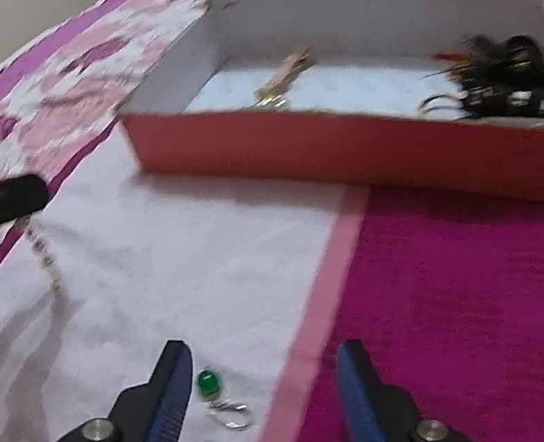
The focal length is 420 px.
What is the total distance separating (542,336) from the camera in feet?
0.44

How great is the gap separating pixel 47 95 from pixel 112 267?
30.5cm

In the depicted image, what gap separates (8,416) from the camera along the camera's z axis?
0.509 ft

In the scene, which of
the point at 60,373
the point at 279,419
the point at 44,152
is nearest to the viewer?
the point at 279,419

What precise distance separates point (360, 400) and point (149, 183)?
0.639 feet

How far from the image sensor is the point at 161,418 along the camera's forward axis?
0.09 meters

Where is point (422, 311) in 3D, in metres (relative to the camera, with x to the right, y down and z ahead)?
(0.059, 0.035, 0.156)

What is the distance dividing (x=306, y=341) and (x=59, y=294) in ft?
0.43

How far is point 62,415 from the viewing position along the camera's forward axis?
153mm

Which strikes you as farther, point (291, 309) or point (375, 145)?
point (375, 145)

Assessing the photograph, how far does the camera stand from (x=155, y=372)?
3.92 inches

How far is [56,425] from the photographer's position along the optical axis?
15.0cm

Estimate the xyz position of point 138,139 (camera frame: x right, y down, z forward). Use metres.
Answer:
(-0.077, -0.048, 0.234)

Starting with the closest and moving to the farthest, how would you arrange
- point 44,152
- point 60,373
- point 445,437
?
point 445,437, point 60,373, point 44,152

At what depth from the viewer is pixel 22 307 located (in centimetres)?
19.9

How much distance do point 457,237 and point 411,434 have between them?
0.406ft

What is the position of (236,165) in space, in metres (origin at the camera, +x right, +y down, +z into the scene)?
(-0.019, -0.030, 0.228)

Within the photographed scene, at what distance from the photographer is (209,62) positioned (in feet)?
1.08

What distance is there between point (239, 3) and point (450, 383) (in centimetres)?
30.9

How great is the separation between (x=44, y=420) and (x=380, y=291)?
15.7 centimetres

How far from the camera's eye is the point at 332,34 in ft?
1.04

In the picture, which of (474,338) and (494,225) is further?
(494,225)

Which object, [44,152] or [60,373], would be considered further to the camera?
[44,152]
